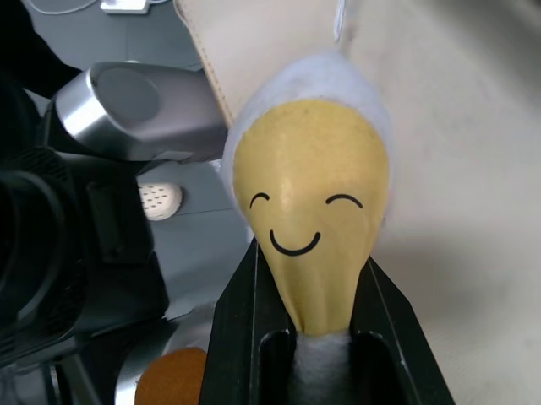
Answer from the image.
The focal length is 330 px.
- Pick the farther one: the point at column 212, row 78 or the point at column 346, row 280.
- Probably the point at column 212, row 78.
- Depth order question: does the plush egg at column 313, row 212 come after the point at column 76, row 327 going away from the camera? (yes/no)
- No
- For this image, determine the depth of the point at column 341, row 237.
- The point at column 341, row 237 sits about 6.3 cm away.
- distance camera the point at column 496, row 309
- Looks like 9.2 cm.
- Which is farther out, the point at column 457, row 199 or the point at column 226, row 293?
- The point at column 457, row 199, by depth.
